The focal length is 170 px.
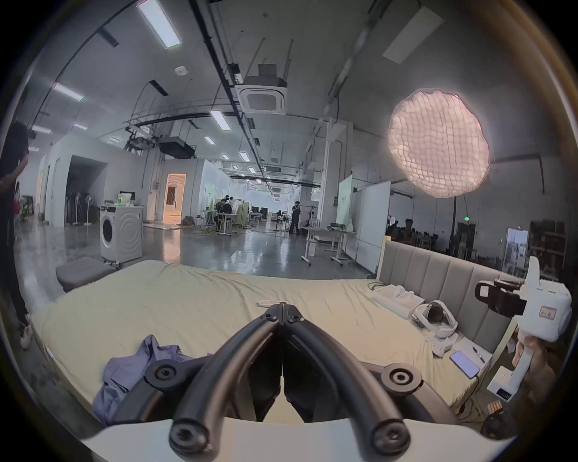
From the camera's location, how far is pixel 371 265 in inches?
120.60

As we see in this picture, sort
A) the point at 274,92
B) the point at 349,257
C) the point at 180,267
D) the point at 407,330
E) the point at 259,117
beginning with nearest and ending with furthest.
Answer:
the point at 407,330, the point at 180,267, the point at 274,92, the point at 349,257, the point at 259,117

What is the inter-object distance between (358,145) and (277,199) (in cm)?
418.7

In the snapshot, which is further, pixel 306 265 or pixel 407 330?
pixel 306 265

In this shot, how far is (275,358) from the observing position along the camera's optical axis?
0.087 meters

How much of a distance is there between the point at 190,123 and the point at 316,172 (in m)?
5.994

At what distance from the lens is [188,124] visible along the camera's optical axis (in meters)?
5.516

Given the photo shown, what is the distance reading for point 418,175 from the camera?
1072 millimetres

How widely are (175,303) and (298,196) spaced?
6768mm

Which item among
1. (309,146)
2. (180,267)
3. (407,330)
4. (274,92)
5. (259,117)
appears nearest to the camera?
(407,330)

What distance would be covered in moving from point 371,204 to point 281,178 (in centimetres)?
477.7

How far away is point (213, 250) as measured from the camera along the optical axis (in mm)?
3607

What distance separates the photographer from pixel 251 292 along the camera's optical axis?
0.909 meters

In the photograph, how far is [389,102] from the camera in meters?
3.755

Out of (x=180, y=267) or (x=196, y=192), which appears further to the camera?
(x=196, y=192)

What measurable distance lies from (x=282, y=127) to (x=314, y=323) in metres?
7.654

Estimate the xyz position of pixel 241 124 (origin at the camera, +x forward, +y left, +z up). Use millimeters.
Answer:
(4601, 1501, 3384)

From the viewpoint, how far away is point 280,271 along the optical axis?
284.1cm

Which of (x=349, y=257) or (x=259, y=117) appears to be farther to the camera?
(x=259, y=117)

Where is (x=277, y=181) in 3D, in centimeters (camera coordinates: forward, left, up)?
(694.1, 48.6, 211.8)

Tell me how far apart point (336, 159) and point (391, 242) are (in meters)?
5.765

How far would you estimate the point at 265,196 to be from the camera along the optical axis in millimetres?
7020

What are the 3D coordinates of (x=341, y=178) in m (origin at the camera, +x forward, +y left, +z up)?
(6.119, -1.974, 2.042)
